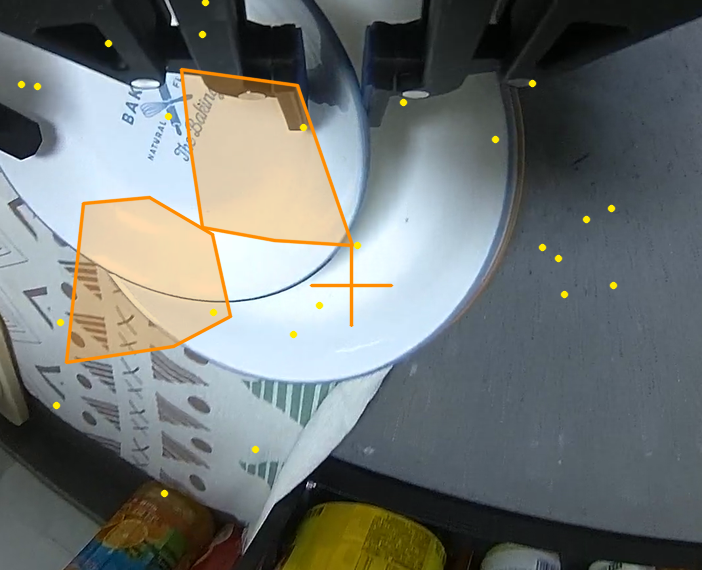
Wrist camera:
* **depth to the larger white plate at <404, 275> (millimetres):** 178
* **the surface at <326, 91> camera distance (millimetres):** 141
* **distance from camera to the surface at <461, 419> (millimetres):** 256
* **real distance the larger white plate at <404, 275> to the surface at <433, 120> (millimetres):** 57
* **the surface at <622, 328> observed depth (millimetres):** 204
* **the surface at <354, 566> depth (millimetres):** 234
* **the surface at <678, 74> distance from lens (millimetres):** 149
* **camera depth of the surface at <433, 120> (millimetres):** 152
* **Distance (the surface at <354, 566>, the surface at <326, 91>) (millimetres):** 233
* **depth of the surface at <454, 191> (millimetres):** 158
